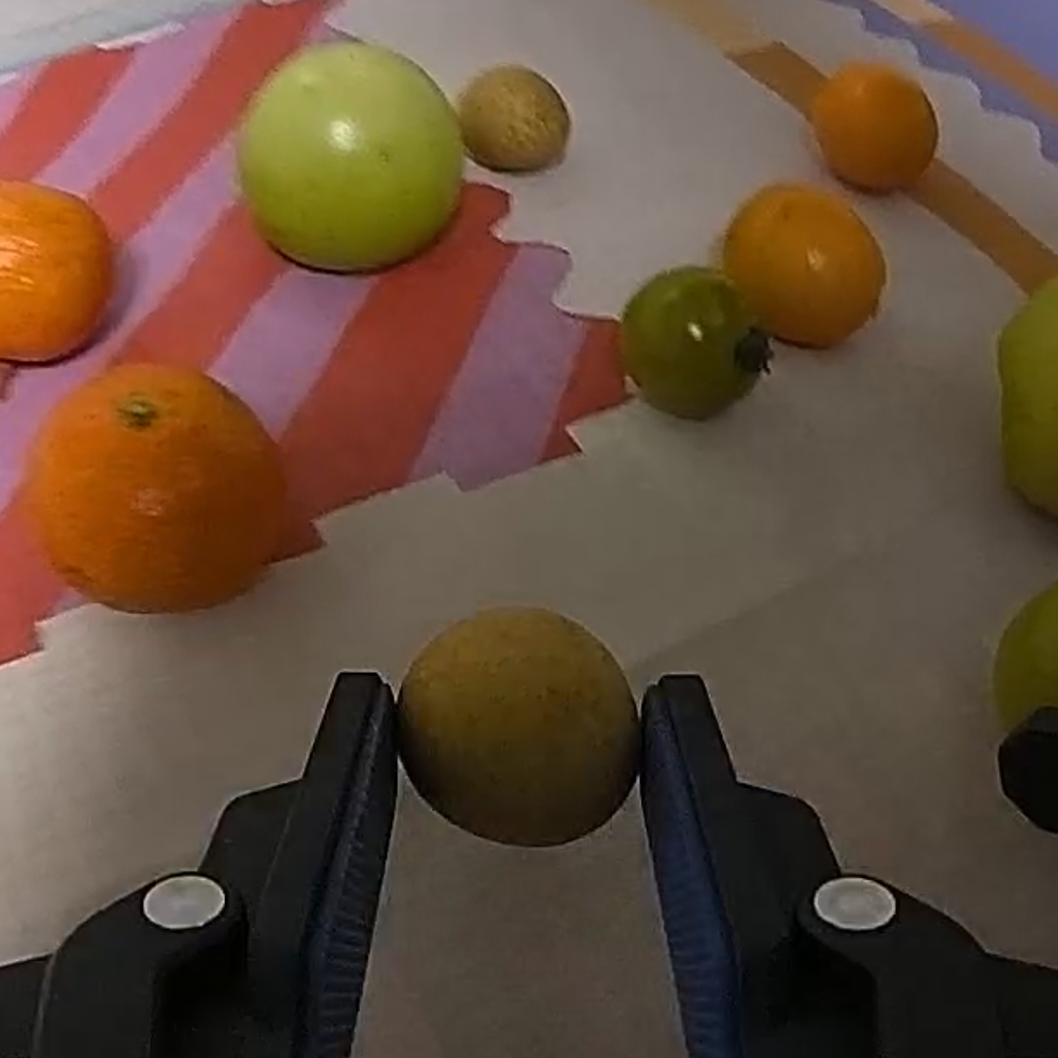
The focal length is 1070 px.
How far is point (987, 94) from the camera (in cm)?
30.9
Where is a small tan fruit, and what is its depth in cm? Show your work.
Position in the image: (514, 123)
Endpoints: (513, 66), (513, 172)
Apparent size = 172 − 66 = 106 px
Actual size ≈ 2.6 cm
Depth = focal length × actual size ÷ apparent size = 1070 × 2.6 ÷ 106 = 26.2 cm
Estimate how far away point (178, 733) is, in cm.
15.6
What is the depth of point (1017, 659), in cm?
13.9
